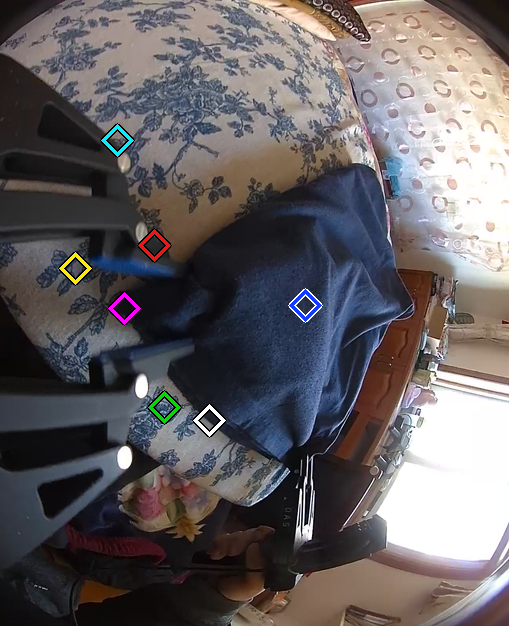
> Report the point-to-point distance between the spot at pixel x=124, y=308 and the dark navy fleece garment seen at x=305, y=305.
Looks like 10.1 centimetres.
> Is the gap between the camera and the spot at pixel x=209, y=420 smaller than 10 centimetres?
No
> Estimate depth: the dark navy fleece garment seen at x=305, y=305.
Close to 14.2 centimetres.
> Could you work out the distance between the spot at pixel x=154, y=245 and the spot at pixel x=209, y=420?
About 12.5 centimetres.
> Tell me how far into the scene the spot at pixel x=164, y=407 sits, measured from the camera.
Roughly 13.0 centimetres from the viewpoint.
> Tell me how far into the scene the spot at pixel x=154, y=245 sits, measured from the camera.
About 8.4 centimetres from the camera.
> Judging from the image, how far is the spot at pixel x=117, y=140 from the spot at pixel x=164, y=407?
It comes to 15.3 centimetres.
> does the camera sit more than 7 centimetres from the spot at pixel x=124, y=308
Yes
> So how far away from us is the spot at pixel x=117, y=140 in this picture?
Roughly 8.6 centimetres.
